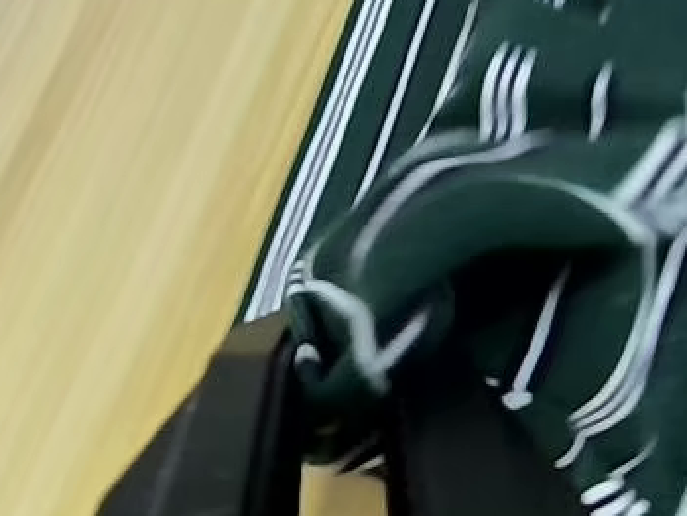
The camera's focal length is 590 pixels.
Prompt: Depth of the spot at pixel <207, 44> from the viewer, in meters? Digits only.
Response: 0.243

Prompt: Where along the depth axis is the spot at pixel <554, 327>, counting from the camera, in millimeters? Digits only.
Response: 120

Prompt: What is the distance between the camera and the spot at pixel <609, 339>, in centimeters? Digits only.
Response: 11.5

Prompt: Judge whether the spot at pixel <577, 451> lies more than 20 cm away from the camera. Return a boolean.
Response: false

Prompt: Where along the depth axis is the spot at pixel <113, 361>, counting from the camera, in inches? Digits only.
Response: 8.3

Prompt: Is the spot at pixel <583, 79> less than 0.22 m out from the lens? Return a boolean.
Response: true

